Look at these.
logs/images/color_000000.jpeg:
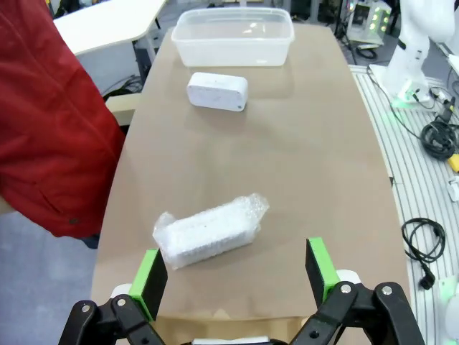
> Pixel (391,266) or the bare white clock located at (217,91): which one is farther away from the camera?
the bare white clock located at (217,91)
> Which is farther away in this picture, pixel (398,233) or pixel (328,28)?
pixel (328,28)
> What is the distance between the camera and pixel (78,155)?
47.9 cm
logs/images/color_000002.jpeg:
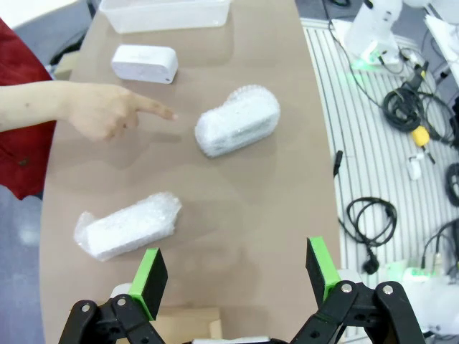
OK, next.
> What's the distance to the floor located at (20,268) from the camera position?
121.0 cm
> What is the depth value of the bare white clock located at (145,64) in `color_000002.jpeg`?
46.4 cm
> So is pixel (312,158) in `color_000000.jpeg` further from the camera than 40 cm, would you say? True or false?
true
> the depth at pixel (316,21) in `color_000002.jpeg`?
79.5 cm
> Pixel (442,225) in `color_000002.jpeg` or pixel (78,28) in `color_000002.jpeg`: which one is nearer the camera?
pixel (442,225) in `color_000002.jpeg`
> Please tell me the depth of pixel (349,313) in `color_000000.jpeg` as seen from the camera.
8.6 cm
